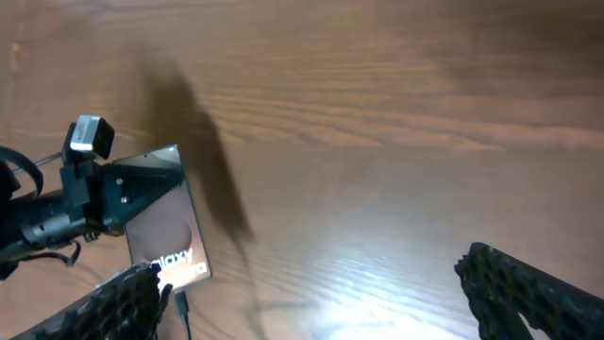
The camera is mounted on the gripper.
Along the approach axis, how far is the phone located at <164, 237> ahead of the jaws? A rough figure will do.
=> 21cm along the approach axis.
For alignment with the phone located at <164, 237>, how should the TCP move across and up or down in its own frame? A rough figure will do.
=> Move the gripper 15cm left and 15cm down.
